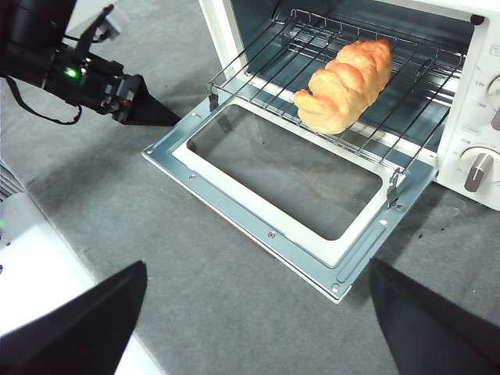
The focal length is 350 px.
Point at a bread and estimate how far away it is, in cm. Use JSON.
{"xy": [351, 81], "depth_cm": 32.5}
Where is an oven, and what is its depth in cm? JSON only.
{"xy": [320, 198], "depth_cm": 40.1}
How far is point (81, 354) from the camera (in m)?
0.09
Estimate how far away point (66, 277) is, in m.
0.41
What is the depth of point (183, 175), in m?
0.42
